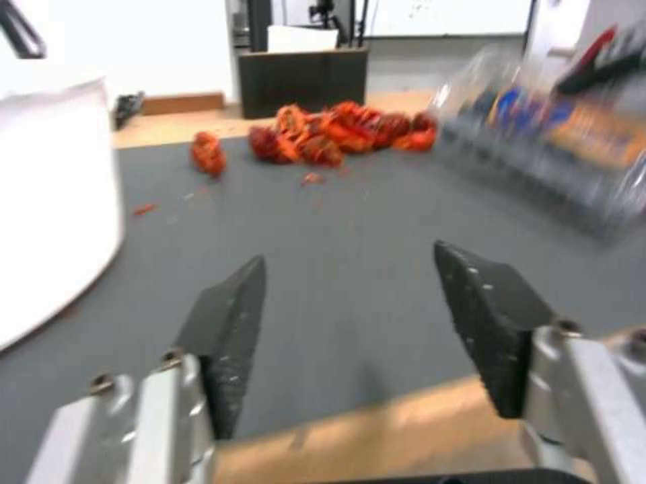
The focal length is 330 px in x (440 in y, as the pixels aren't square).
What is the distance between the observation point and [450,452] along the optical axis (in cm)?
14.0

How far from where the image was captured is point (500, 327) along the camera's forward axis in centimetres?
8.5

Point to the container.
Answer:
(546, 149)

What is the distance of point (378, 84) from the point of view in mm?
2954

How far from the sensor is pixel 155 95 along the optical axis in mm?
634

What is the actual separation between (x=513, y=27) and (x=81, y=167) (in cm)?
336.6

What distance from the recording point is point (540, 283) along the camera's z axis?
0.626 feet

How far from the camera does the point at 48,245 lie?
163 mm

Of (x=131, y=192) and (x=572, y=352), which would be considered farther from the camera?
(x=131, y=192)

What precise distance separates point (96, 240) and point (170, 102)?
1.614 ft

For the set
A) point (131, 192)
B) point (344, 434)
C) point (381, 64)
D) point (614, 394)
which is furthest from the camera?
point (381, 64)

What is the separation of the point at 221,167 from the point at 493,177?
0.27 m

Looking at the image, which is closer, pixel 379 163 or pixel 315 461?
pixel 315 461

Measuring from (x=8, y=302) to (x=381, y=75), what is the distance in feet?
10.16

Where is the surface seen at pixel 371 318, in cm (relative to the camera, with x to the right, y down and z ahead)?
(2.6, 3.0, 17.5)

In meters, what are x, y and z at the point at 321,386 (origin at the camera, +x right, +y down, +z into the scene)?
(-0.001, 0.047, 0.145)

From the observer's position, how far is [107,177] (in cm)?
19.1

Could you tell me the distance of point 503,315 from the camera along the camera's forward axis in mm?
86
